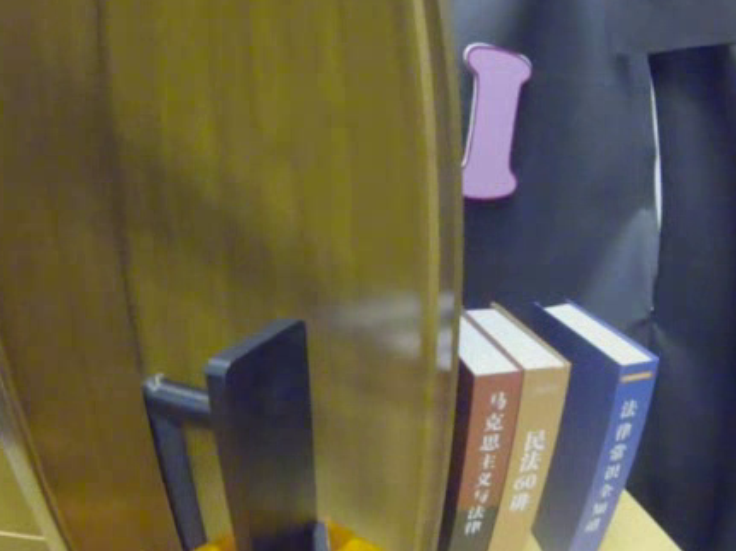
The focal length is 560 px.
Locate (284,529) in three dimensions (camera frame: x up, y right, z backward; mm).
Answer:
(-66, -17, -111)

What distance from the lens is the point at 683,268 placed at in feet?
2.965

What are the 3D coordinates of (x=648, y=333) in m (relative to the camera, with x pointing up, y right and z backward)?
(-0.122, 0.589, -1.026)

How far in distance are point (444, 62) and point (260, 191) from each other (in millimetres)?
195

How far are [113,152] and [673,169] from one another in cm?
103.0

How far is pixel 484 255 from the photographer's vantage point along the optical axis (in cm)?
94.7

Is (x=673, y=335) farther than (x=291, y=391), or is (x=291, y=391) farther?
(x=673, y=335)

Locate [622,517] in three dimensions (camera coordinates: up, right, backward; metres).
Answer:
(-0.308, 0.313, -0.533)

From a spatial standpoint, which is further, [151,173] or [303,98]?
[303,98]

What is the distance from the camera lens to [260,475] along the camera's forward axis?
103 mm

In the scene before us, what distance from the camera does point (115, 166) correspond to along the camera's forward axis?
4.63 inches

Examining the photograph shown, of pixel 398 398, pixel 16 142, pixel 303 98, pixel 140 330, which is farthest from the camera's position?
pixel 398 398

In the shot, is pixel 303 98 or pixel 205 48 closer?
pixel 205 48

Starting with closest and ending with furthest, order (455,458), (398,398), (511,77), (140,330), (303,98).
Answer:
(140,330), (303,98), (398,398), (455,458), (511,77)

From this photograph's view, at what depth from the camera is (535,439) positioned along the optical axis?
409 mm

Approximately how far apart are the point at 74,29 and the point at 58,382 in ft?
0.306

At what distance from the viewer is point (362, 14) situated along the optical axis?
0.231 meters

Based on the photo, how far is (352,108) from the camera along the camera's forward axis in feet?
0.751

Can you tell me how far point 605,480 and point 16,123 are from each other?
493 mm

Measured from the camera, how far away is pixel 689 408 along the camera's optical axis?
88.7 cm

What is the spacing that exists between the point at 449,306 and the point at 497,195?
2.078 ft

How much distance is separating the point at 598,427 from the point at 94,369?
41.3 cm

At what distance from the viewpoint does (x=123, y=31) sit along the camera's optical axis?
4.47 inches
